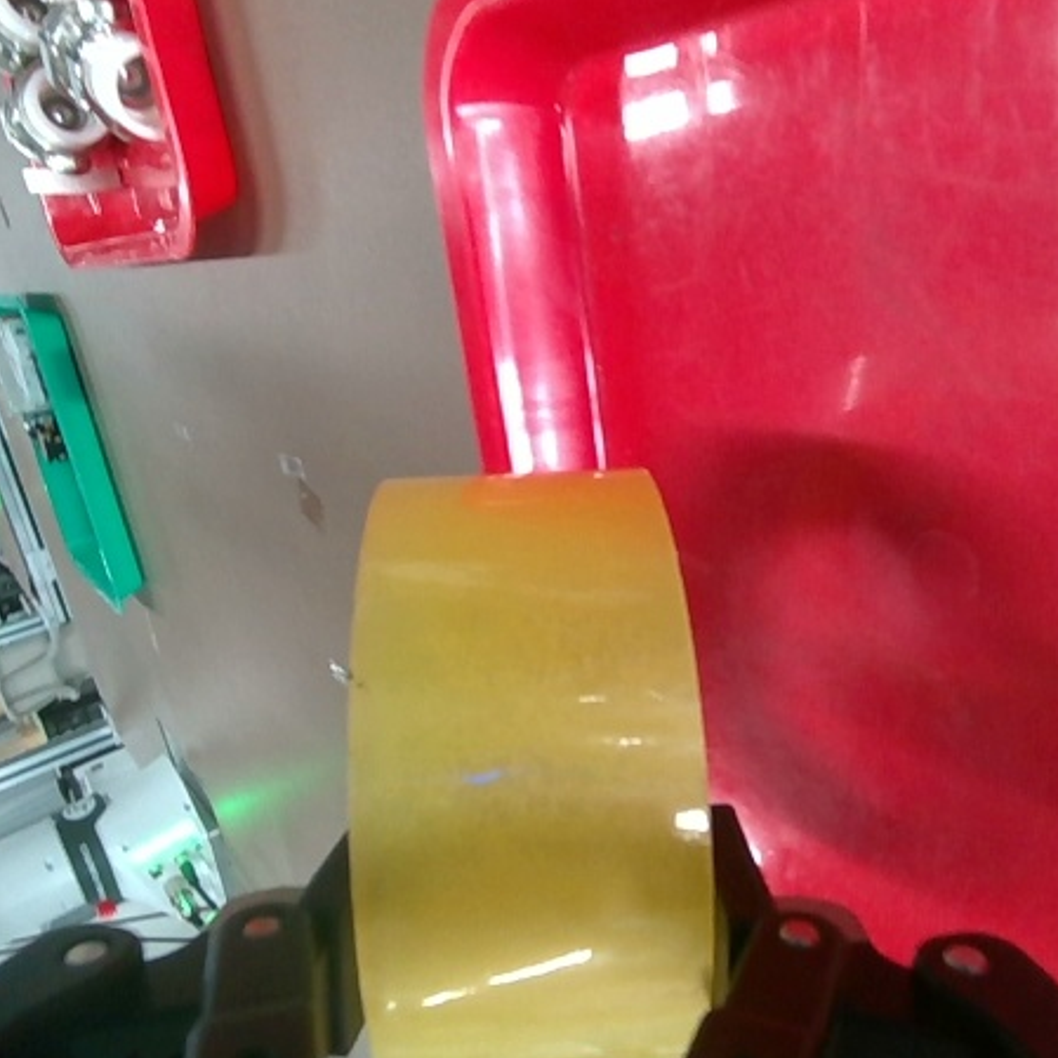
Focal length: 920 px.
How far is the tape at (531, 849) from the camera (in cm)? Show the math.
True size ≈ 4.6 cm
Edge pixels: (352, 785), (703, 770)
Size in the image = sqrt((703 - 352)^2 + (785 - 770)^2) = 351 px
Depth = focal length * true size / size in the image = 920 * 4.6 / 351 = 12.1 cm
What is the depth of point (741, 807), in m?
0.275
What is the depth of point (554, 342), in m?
0.254
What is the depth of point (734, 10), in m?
0.186
